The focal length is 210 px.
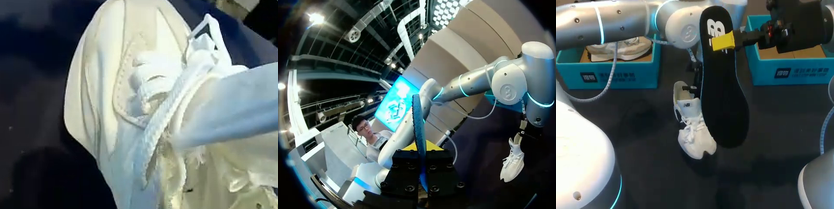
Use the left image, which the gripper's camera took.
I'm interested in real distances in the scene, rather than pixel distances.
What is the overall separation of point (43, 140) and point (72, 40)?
139 mm

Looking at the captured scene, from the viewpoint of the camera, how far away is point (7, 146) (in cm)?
18.5

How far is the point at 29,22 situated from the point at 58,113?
0.498ft

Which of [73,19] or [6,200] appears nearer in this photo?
[6,200]

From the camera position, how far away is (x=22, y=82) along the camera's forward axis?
21.6cm

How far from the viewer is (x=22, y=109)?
0.673ft

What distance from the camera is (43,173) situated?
0.187 m

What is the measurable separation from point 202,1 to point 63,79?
1.124 feet

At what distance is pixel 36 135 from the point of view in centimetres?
20.0

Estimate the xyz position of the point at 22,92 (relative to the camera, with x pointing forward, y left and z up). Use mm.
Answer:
(212, 135, 18)

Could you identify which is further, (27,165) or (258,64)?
(258,64)

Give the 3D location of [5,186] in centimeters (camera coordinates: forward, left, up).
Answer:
(16.8, 14.2, -8.0)

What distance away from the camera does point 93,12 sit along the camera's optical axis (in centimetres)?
28.8

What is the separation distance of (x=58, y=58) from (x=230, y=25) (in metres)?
0.355

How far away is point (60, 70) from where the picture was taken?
23.7 cm

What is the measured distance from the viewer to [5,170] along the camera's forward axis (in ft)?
0.573

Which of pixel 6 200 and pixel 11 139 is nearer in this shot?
pixel 6 200

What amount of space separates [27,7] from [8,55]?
0.096 meters

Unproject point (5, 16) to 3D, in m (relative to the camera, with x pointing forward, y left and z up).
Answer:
(0.243, 0.200, 0.144)

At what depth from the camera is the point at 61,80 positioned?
23.2 cm

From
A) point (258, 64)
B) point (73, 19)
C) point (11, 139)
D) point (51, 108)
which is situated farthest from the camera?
point (258, 64)

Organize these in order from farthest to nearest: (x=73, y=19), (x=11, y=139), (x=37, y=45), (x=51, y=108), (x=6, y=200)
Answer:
(x=73, y=19) → (x=37, y=45) → (x=51, y=108) → (x=11, y=139) → (x=6, y=200)

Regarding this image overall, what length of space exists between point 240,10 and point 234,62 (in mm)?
2113
